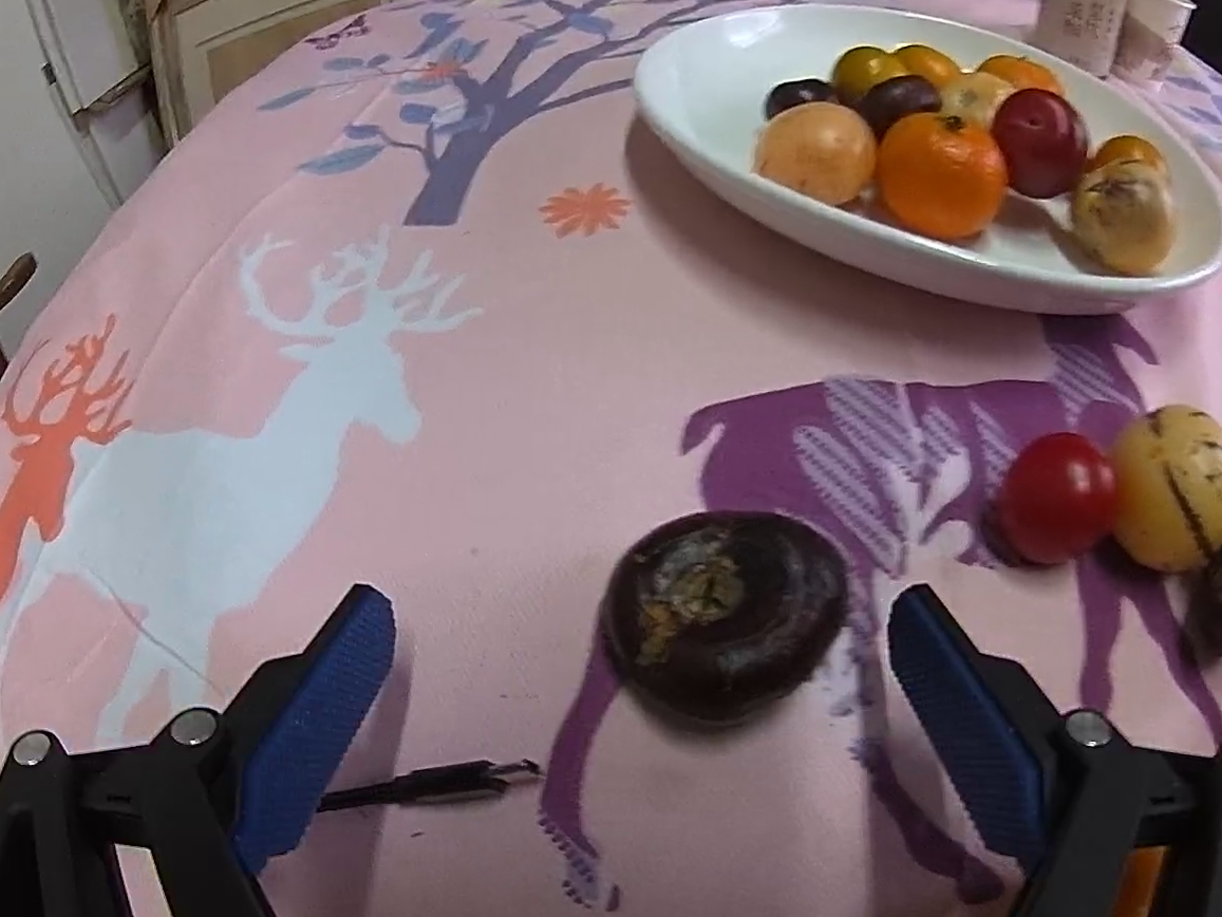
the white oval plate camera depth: 25 centimetres.
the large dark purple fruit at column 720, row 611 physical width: 5 centimetres.
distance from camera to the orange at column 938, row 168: 17 centimetres.
